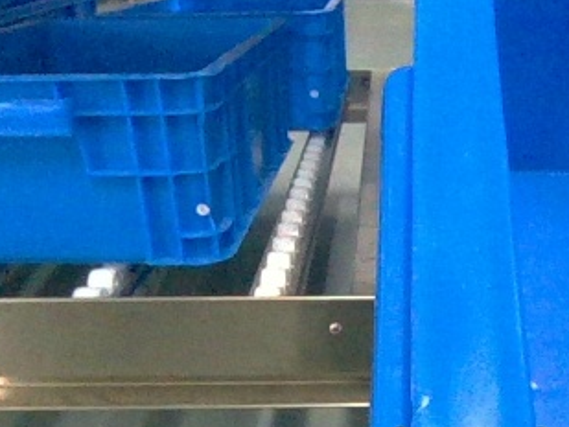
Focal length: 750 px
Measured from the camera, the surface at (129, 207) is 26.4 inches away.
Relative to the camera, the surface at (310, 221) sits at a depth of 31.2 inches.
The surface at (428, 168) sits 4.6 inches from the camera.
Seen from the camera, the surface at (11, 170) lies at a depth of 26.2 inches.
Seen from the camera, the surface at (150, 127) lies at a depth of 24.8 inches.
